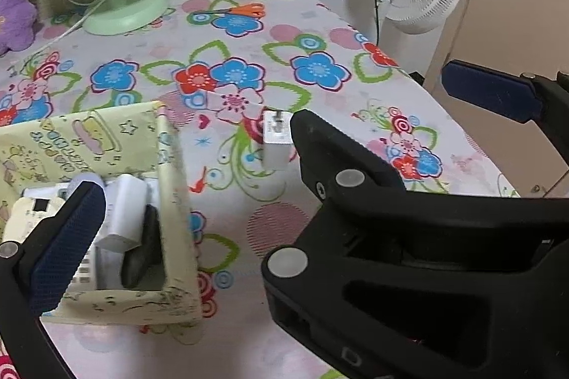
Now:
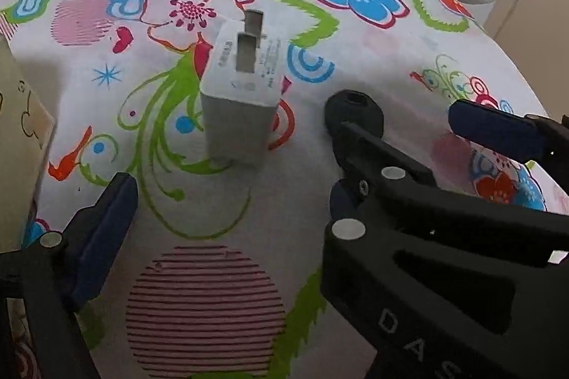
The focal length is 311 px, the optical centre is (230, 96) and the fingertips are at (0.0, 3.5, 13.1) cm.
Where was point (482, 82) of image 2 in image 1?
[397, 108]
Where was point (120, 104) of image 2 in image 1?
[216, 154]
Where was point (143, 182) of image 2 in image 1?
[239, 184]
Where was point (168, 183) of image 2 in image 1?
[250, 183]
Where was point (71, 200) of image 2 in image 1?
[209, 200]
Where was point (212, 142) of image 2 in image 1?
[267, 163]
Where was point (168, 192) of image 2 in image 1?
[251, 186]
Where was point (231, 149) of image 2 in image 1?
[274, 165]
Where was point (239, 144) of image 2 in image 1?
[278, 162]
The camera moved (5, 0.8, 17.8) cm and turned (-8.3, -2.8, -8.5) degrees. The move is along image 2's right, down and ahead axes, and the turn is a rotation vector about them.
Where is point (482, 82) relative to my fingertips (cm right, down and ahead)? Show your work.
Match in image 1: (397, 108)
Lens distortion: too large to triangulate
Estimated depth ~ 16.5 cm
Right of the camera ~ 17.7 cm
Down from the camera ~ -1.0 cm
Offset = (right, down, depth) - fingertips = (17.7, -1.0, 16.5) - (0.0, 3.5, 13.1) = (17.7, -4.5, 3.4) cm
Between the fingers? no
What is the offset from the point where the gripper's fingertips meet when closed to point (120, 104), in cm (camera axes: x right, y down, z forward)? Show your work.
Match in image 1: (216, 154)
Lens distortion: small
With the camera's turn undone = (216, 154) rotated by (8.3, 2.8, 8.5) degrees = (226, 107)
Parallax in x = 226 - 120 = 106 px
Pixels from centre = 226 - 230 = -4 px
Depth = (focal length * move right - pixels from centre * move ahead) / parallax = (311 * 5 - (-4) * 17.8) / 106 = (1555 - (-71.2)) / 106 = 1626.2 / 106 = 15.3 cm
Right of the camera ~ -5.7 cm
Down from the camera ~ 0.4 cm
Offset = (right, down, depth) - fingertips = (-5.7, 0.4, 15.3) - (0.0, 3.5, 13.1) = (-5.7, -3.1, 2.2) cm
Between the fingers? no
